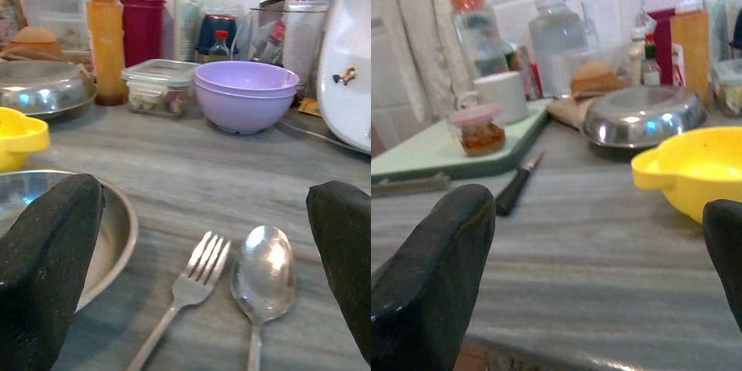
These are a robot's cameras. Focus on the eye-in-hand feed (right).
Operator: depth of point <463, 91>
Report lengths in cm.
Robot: The camera is 90.0 cm from point <463, 91>.
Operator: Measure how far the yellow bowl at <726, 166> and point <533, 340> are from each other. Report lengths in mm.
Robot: I get 216 mm.
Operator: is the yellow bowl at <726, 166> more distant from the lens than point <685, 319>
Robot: Yes
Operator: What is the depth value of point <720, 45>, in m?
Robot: Roughly 0.621 m from the viewpoint.
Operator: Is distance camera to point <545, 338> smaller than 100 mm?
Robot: No
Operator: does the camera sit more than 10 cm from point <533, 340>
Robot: Yes
